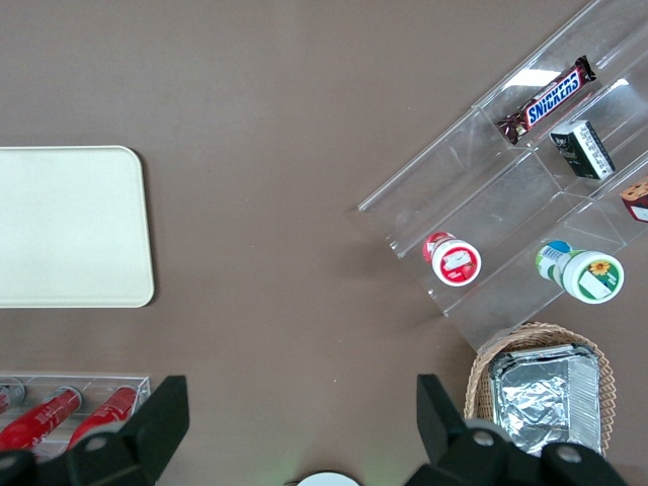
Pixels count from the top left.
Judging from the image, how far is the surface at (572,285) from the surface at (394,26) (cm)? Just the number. 41
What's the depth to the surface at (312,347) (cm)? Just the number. 66
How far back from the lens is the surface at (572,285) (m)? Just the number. 0.39
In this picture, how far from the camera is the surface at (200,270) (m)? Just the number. 0.64
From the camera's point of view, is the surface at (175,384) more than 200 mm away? nope
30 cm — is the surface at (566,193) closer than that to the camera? nope
